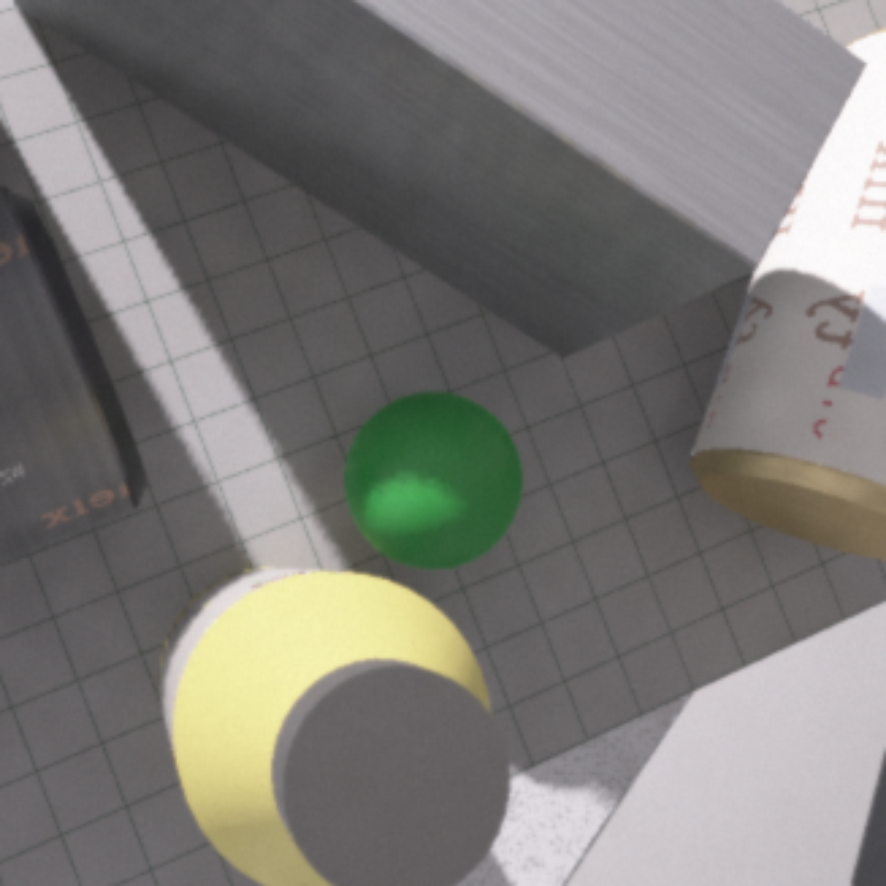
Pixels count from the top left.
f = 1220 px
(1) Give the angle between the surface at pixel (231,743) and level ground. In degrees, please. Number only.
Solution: 66
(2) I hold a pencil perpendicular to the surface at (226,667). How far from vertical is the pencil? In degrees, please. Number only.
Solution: 66
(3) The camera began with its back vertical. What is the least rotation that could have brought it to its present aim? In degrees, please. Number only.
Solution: 74
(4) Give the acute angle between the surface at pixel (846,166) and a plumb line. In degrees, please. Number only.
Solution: 28
